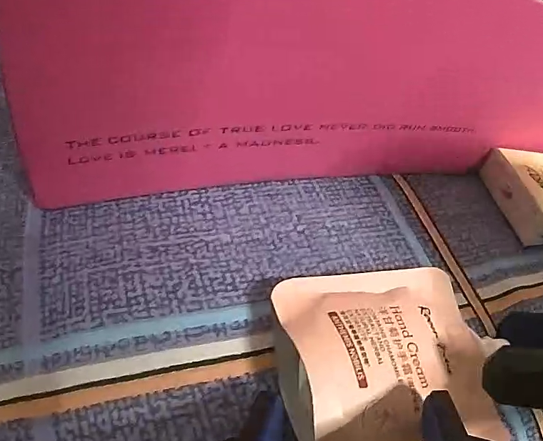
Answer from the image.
1. I'd like the distance from the camera to point <243, 235>. Measure in millimetres. A rough figure will do. Format: JSON
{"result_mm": 162}
2. Estimate the distance between the camera and point <476, 31>. Measure in millimetres. A rough figure will do. Format: JSON
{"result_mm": 139}
3. What is the depth value of point <199, 253> in millimetres? A rough figure will do. Format: JSON
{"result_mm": 153}
4. How much more distant than point <439, 394> is point <173, 91> in millimetres? A rough figure will do. Format: JSON
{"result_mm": 35}
5. Tell me how far it is between point <111, 171> and point <476, 31>. Measure in millimetres. A rough figure will do. Format: JSON
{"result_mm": 141}
